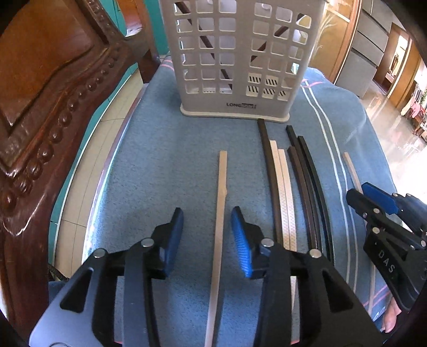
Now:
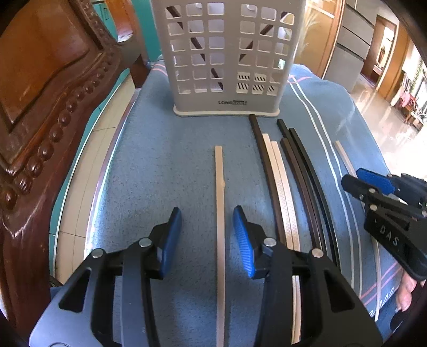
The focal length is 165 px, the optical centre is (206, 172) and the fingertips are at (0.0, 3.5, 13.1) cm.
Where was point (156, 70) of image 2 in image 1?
[164, 66]
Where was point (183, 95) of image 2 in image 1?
[190, 95]
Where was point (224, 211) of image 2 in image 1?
[224, 218]
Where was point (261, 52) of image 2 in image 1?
[274, 55]
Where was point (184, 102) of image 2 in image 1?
[192, 102]
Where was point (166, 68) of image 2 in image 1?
[173, 66]
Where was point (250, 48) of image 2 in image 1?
[262, 50]
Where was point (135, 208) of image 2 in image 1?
[134, 210]
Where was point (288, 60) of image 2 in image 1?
[302, 65]
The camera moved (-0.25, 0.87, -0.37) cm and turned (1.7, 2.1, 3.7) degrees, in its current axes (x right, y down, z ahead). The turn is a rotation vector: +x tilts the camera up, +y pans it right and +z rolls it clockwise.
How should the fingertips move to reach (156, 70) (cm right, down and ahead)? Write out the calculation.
Match in image 1: (164, 66)
Lens distortion: too large to triangulate
Depth by eye: about 20.0 cm
Right of the camera: about -7.3 cm
Down from the camera: about -14.9 cm
From the fingertips = (right, down, depth) - fingertips = (-7.3, -14.9, 20.0) - (0.0, 3.5, 13.1) = (-7.3, -18.4, 6.9) cm
Would closing now pinch that exact spot? no
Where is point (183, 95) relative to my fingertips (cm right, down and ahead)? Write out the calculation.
Match in image 1: (190, 95)
Lens distortion: small
Without the rotation = (190, 95) rotated by (-1.7, -2.1, -3.7) degrees = (179, 102)
Disparity in y = 102 - 95 = 7 px, too small to triangulate
Depth by eye: about 16.8 cm
Right of the camera: about -2.6 cm
Down from the camera: about -8.6 cm
From the fingertips = (right, down, depth) - fingertips = (-2.6, -8.6, 16.8) - (0.0, 3.5, 13.1) = (-2.6, -12.1, 3.7) cm
Would closing now pinch that exact spot? no
